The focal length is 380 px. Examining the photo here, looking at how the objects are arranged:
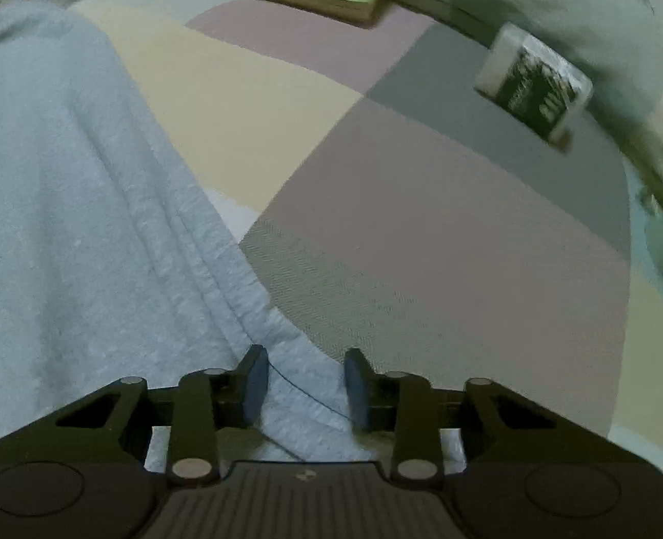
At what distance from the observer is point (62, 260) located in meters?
0.160

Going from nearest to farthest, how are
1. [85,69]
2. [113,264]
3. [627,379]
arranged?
[113,264] < [627,379] < [85,69]

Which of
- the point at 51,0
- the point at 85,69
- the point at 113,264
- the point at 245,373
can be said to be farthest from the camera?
the point at 51,0

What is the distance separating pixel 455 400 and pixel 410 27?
35.2 centimetres

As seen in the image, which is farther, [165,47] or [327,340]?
[165,47]

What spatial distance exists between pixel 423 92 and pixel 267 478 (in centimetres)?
27.9

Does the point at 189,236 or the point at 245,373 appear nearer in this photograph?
the point at 245,373

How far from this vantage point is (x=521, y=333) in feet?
0.613

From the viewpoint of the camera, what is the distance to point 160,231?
0.568ft

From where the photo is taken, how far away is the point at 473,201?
0.721 ft

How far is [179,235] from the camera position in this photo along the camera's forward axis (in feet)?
0.573

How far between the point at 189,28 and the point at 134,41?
48 mm

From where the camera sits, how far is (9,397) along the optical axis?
0.124 meters

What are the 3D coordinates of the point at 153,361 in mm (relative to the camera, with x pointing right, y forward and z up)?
(-76, 149, -40)

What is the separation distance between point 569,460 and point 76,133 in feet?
0.911

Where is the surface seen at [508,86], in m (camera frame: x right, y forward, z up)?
(0.143, 0.255, 0.144)

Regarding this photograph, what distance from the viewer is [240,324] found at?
14.8cm

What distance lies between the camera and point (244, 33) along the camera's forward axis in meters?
0.264

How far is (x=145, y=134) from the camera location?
19.7 centimetres

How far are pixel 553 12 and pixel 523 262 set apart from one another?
26.7 centimetres

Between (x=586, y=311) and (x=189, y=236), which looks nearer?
(x=189, y=236)

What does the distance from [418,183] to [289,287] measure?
0.330 ft

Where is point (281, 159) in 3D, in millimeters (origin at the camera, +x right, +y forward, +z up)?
(-27, 207, 62)
